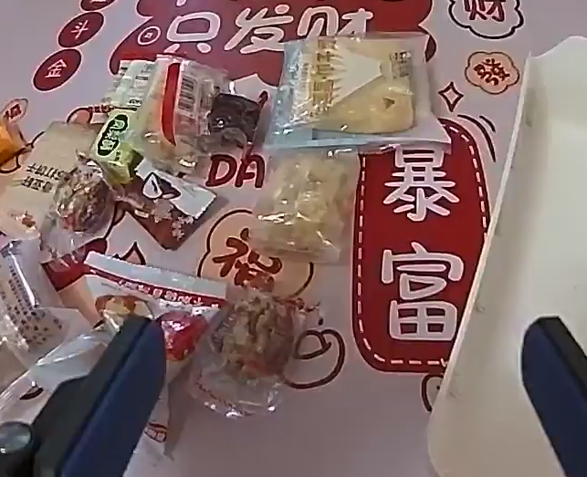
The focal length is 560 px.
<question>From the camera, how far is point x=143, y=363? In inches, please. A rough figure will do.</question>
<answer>About 4 inches from the camera.</answer>
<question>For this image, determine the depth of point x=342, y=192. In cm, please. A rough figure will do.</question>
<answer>It's about 37 centimetres away.</answer>
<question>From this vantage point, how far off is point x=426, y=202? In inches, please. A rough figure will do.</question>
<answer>It's about 15 inches away.</answer>
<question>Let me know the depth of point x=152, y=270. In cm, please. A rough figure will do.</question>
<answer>Roughly 36 centimetres.</answer>
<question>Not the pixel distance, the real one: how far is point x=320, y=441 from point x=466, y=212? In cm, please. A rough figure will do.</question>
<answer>approx 19 centimetres</answer>
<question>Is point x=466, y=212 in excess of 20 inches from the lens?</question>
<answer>No</answer>
